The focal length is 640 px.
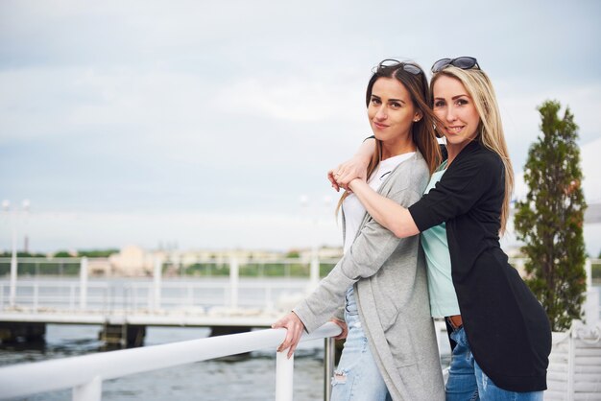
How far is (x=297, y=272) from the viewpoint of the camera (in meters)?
19.9

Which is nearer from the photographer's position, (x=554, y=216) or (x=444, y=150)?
(x=444, y=150)

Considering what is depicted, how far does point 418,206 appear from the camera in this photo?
1.66 m

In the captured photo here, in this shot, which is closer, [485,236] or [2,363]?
[485,236]

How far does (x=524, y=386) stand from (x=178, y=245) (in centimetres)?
5288

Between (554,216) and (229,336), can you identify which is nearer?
(229,336)

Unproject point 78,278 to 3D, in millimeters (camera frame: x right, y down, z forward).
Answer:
(-8818, 3104, 25234)

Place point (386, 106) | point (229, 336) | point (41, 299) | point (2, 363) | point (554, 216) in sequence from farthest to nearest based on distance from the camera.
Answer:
point (41, 299) > point (2, 363) > point (554, 216) > point (386, 106) > point (229, 336)

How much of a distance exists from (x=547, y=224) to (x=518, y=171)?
58.2 inches

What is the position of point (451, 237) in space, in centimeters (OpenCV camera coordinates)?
(40, 10, 168)

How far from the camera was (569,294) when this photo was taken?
522 centimetres

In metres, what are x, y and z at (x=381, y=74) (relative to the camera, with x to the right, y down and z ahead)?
(0.24, -0.38, 1.89)

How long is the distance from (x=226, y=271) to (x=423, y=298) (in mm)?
23244

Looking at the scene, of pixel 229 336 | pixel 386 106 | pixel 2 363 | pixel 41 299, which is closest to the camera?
pixel 229 336

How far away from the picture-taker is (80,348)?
17.3 meters

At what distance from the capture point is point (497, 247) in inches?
65.1

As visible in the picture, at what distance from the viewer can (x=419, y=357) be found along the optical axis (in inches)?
67.2

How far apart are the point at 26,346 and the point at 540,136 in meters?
16.6

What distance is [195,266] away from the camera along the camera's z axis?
22766 millimetres

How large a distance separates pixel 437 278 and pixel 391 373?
29cm

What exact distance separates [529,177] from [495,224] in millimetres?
4056

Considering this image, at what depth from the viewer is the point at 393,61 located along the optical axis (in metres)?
1.90

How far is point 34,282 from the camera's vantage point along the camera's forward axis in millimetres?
17125
